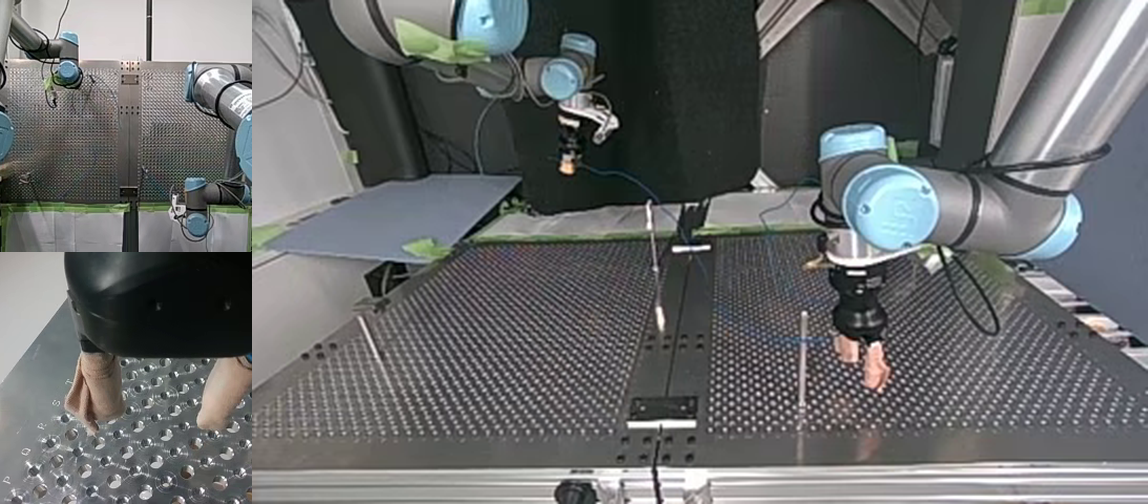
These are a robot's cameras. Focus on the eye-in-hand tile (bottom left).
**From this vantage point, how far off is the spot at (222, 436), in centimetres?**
20 centimetres

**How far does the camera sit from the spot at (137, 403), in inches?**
9 inches

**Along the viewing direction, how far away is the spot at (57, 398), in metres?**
0.24 metres

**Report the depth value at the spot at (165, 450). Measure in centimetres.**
20 centimetres

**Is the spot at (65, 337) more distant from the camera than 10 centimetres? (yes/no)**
yes

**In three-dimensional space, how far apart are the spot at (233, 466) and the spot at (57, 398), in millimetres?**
131 millimetres

